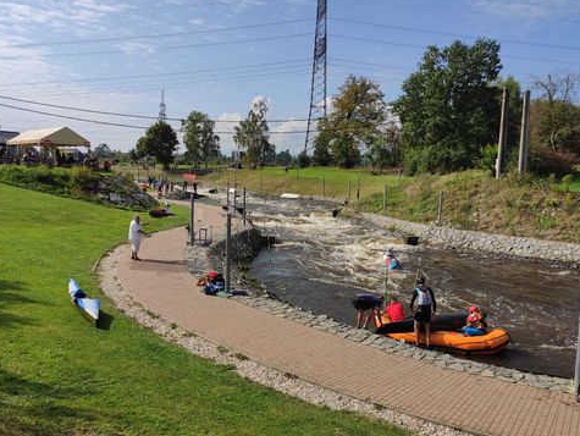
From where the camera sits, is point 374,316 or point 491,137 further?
point 491,137

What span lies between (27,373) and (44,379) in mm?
294

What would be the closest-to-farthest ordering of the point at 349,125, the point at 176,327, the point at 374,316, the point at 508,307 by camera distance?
the point at 176,327
the point at 374,316
the point at 508,307
the point at 349,125

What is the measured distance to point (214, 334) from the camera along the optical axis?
1046 cm

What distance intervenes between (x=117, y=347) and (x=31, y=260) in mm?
7448

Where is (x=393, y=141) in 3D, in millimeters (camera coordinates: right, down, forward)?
(14665, -10856, 71861)

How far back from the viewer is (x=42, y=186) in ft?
105

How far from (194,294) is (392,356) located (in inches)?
229

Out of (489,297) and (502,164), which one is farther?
(502,164)

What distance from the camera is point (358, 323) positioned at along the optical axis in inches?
521

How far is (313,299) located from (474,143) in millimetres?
35544

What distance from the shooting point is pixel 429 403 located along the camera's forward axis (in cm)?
777

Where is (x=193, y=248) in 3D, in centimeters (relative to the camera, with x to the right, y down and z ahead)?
(-383, 122, 2022)

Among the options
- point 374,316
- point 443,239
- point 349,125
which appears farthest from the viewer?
point 349,125

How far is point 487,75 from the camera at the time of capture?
4662 centimetres

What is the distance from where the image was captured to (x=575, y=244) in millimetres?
24771

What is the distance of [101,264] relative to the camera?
53.9ft

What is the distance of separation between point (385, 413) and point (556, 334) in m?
8.60

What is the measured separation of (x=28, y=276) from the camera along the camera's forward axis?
508 inches

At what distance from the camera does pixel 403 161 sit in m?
56.9

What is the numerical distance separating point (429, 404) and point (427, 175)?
112ft

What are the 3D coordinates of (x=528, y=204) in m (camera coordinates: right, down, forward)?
(13.70, -0.77, 29.24)

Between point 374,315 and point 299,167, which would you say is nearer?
point 374,315
